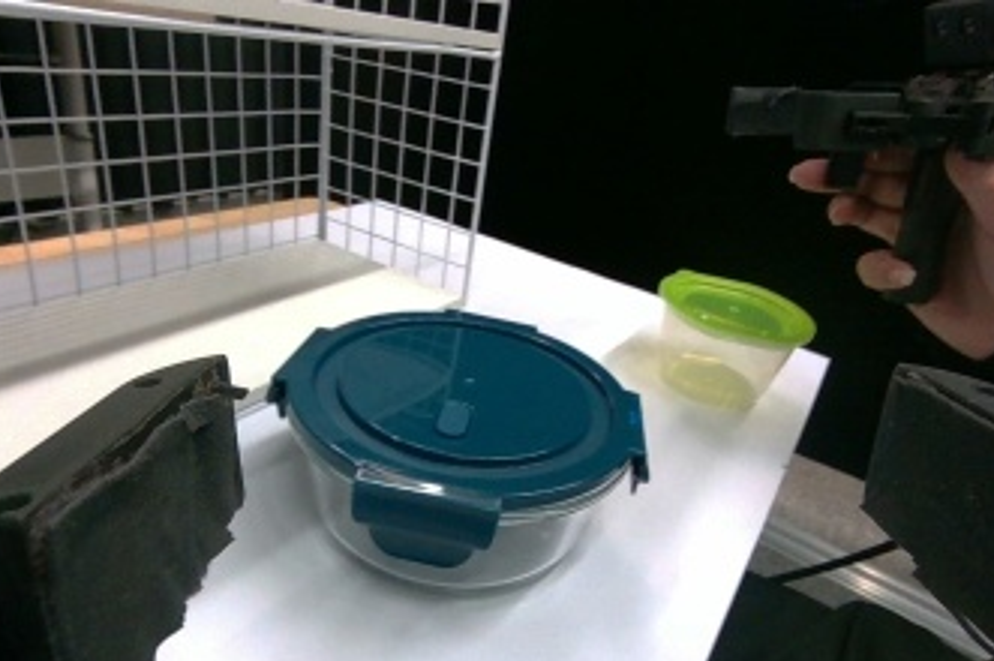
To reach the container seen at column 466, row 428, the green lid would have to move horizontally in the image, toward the left.
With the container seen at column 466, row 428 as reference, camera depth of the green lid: farther.
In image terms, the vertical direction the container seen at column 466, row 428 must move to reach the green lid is up.
